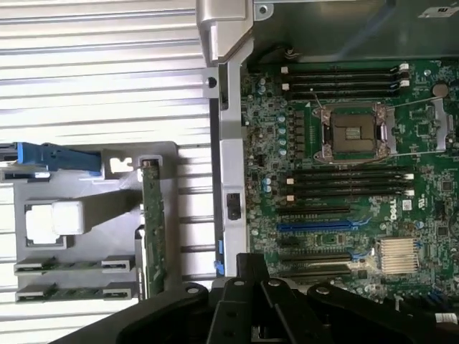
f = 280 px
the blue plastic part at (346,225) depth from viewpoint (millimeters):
355
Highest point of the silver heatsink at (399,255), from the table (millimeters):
29
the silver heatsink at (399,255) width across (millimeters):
44
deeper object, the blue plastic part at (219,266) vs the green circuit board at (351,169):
green circuit board
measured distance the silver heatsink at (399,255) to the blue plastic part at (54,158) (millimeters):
402
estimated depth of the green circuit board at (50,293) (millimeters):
362
